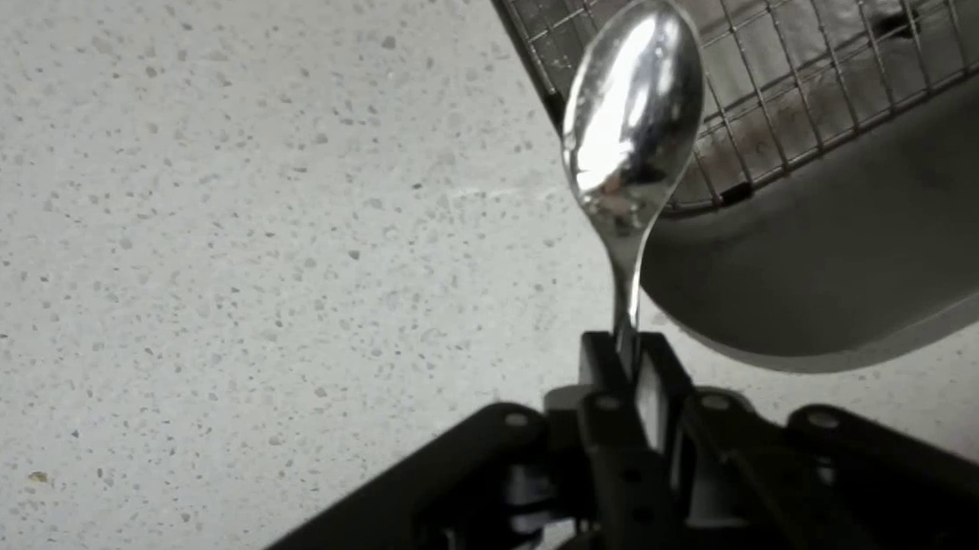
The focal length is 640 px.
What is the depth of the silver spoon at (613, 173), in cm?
15.9
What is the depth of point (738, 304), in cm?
34.3
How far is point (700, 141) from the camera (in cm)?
45.6
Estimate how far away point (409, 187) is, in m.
0.235
